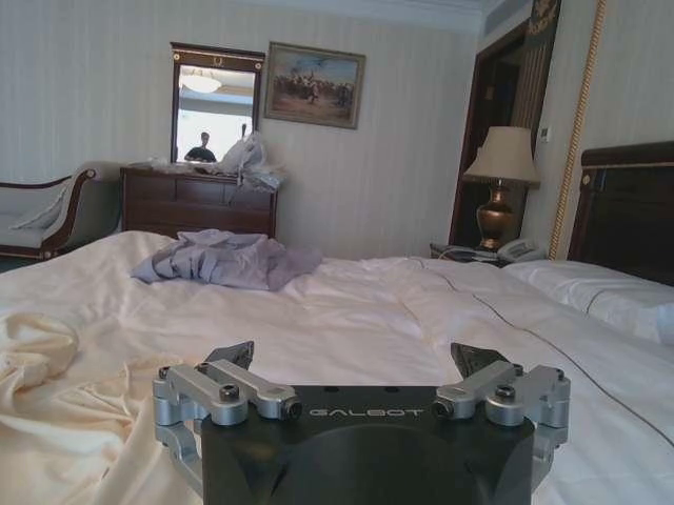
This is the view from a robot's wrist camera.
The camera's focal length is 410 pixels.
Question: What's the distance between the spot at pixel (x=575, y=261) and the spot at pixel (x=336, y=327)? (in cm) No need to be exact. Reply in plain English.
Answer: A string stretched from the spot at pixel (x=575, y=261) to the spot at pixel (x=336, y=327) would measure 137 centimeters.

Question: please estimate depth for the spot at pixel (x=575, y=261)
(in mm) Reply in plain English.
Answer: The estimated depth of the spot at pixel (x=575, y=261) from the camera is 1768 millimeters.

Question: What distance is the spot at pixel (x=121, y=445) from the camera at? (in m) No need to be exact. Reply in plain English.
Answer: The spot at pixel (x=121, y=445) has a depth from the camera of 0.44 meters.

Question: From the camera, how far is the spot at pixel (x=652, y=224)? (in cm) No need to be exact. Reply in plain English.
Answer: Relative to the camera, the spot at pixel (x=652, y=224) sits at a depth of 157 centimeters.

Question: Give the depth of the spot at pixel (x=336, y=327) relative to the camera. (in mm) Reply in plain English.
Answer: In camera coordinates, the spot at pixel (x=336, y=327) has a depth of 890 millimeters.

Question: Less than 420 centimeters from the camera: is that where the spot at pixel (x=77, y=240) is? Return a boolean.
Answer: True

